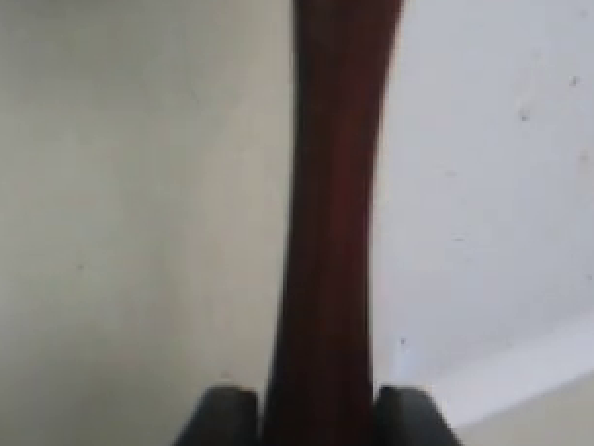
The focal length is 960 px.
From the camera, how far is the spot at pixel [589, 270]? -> Maybe 29.5 cm.
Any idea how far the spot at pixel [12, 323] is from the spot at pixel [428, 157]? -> It comes to 10.6 cm.
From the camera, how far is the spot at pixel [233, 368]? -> That's 26.1 cm.
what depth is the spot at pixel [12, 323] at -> 22.1 cm from the camera.
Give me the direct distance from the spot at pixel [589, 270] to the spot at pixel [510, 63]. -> Looks like 9.4 cm.
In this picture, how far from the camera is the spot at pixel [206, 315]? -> I'd estimate 24.3 cm.
